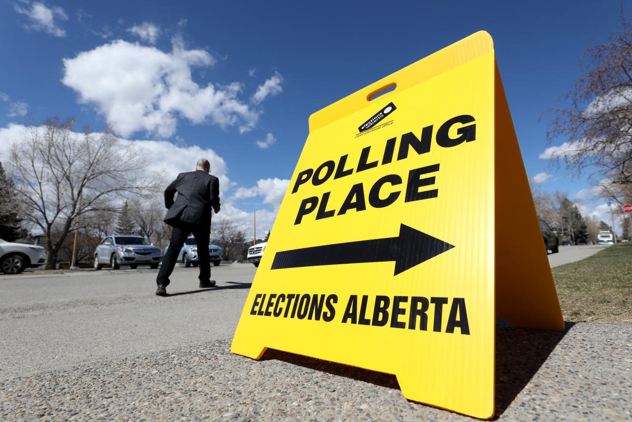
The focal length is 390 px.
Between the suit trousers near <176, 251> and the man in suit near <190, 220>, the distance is 0.47 m.
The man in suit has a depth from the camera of 4.83 m.
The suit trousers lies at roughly 4.95 m from the camera.
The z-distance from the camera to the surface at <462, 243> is 2.49 m.
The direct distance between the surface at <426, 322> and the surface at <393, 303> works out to 0.24 m.
